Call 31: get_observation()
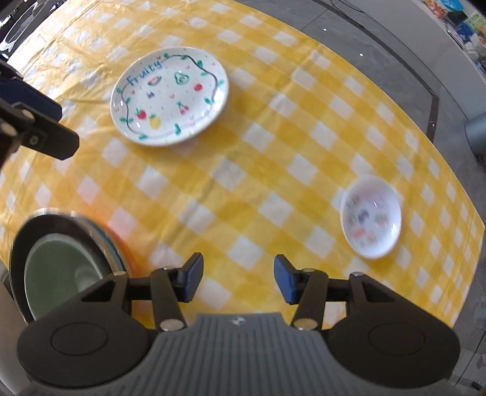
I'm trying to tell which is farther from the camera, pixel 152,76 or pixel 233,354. Pixel 152,76 is more distant.
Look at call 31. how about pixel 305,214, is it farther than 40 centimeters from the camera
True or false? False
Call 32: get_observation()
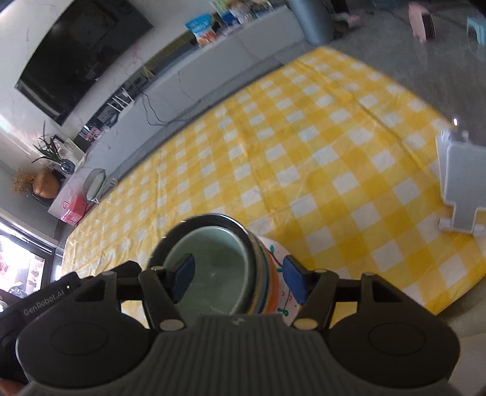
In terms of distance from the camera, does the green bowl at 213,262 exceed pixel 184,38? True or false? False
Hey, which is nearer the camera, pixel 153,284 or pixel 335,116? Closer: pixel 153,284
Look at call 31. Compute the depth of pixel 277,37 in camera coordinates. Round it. It's about 27 centimeters away.
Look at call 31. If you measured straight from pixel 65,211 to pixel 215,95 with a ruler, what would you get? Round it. 23 centimeters
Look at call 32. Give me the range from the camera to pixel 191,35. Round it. Roughly 142 centimeters from the viewpoint.
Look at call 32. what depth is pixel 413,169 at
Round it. The depth is 23 centimeters.
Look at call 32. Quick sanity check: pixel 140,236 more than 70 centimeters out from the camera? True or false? False
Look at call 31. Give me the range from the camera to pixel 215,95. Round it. I'd estimate 24 centimeters.
